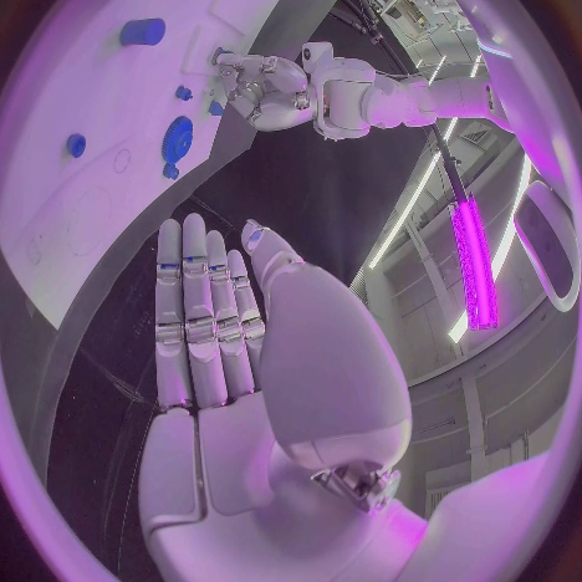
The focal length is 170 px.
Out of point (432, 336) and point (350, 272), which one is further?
point (432, 336)

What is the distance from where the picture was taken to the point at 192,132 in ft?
0.590

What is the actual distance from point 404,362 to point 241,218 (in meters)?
2.584

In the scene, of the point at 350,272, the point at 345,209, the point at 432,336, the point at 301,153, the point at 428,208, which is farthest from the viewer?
the point at 428,208

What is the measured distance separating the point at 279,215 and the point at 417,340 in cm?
252.3

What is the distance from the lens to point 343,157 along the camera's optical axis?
3.193 ft

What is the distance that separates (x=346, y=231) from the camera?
1231 mm

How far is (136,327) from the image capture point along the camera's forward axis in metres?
0.498

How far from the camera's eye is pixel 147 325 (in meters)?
0.544

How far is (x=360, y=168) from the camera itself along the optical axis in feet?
3.330

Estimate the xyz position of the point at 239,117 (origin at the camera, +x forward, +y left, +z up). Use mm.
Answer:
(349, 137, 380)

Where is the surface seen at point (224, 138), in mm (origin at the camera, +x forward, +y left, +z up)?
(348, 172, 320)

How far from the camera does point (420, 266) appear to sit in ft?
7.465

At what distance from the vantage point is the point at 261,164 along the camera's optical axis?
912 millimetres

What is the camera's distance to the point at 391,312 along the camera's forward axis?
2.286 m

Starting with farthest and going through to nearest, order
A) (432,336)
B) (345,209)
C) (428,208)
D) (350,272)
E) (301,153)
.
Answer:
1. (428,208)
2. (432,336)
3. (350,272)
4. (345,209)
5. (301,153)

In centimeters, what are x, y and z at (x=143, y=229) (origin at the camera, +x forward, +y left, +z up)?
(21.0, 25.0, 8.4)

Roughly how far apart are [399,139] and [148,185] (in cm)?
150.6

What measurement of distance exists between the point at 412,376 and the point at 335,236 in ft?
7.315

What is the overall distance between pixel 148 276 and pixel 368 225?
4.850 feet

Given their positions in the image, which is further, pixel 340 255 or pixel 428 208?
pixel 428 208

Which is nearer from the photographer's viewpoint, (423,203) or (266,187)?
(266,187)

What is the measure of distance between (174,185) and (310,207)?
989mm
